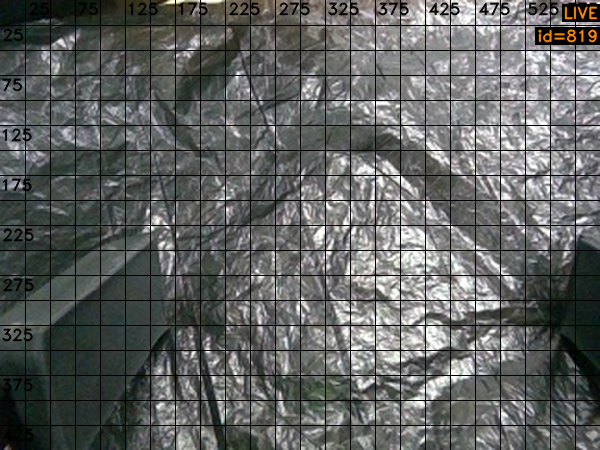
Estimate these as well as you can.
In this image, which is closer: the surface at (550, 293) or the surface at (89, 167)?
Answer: The surface at (550, 293) sits closer.
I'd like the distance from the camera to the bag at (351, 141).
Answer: Roughly 5.1 inches from the viewpoint.
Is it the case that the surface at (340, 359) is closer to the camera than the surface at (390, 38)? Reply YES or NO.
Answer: YES
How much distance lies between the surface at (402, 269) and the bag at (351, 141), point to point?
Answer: It comes to 1.8 inches.
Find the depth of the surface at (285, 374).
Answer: I'd estimate 3.9 inches.
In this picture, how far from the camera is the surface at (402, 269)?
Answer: 4.3 inches or so.
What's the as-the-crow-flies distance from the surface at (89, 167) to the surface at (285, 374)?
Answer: Around 3.5 inches.
